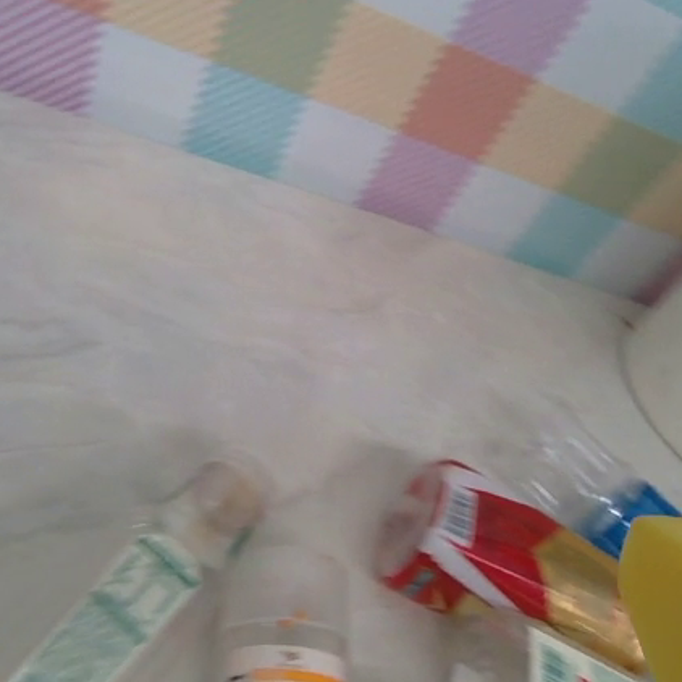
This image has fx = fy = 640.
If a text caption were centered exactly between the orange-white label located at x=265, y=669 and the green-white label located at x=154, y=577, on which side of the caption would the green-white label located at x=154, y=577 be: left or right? left
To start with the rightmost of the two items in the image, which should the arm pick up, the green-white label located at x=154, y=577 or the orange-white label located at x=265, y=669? the orange-white label
